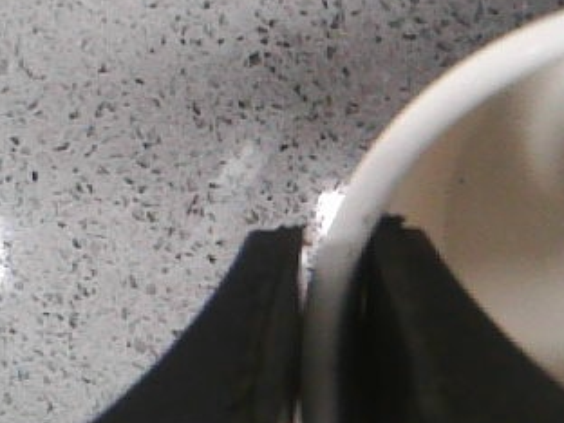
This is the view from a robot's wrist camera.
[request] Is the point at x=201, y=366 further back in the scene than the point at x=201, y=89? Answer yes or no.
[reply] no
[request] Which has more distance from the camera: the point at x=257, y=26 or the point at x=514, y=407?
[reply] point at x=257, y=26
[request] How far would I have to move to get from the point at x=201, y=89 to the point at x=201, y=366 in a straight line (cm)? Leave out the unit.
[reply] 12.4
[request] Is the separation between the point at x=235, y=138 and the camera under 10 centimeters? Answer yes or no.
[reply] no
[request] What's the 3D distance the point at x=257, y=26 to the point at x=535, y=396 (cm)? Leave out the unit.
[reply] 13.3
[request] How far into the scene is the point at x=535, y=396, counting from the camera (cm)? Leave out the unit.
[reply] 7.9
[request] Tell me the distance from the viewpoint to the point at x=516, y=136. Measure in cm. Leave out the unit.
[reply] 17.7
